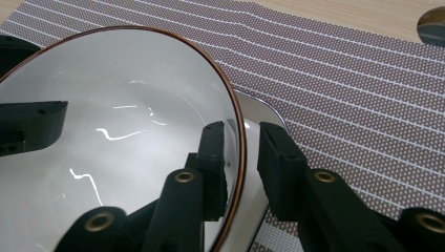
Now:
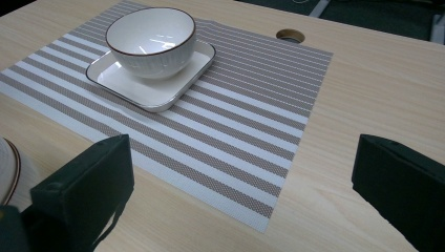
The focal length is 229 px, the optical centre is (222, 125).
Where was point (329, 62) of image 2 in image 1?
out of view
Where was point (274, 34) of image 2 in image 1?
[412, 26]
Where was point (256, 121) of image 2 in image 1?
out of view
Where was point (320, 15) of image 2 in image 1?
out of view
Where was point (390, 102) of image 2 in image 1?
out of view
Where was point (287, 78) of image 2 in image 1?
out of view
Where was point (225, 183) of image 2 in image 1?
out of view
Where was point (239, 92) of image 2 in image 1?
out of view
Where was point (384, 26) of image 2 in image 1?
out of view
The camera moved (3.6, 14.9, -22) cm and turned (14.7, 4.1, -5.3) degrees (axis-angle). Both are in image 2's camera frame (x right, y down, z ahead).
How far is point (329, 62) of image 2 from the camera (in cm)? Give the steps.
In image 1: out of view, so can't triangulate
Depth by eye ≈ 35.2 cm
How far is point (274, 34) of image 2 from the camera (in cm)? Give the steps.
In image 1: (412, 26)
Lens distortion: small
Corrected for the turn = (412, 26) rotated by (-14.7, -4.1, 5.3) degrees = (380, 108)
Shift in x = 380 − 274 = 106 px
Pixels from centre = 380 − 222 = 158 px
Depth = (focal length × move right − pixels from centre × move ahead) / shift = (229 × 3.6 − 158 × (-22)) / 106 = (824.4 − (-3476)) / 106 = 4300.4 / 106 = 40.6 cm
